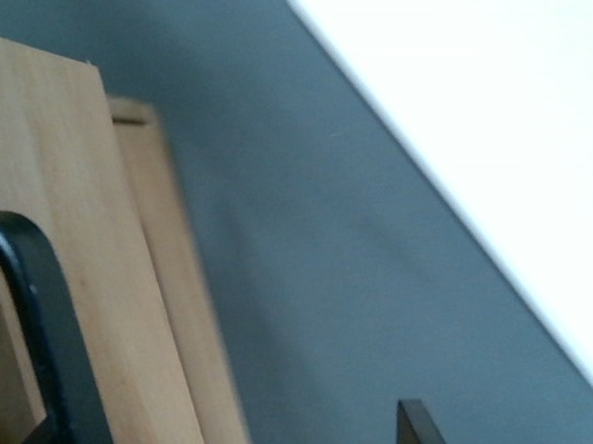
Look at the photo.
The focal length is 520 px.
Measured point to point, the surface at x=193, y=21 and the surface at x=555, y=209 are 280 mm apart.
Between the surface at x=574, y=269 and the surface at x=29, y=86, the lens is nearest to the surface at x=29, y=86.
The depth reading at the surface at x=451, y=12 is 334 mm.
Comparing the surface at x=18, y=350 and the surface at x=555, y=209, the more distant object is the surface at x=555, y=209.
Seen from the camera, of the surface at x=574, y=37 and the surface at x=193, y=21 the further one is the surface at x=193, y=21.
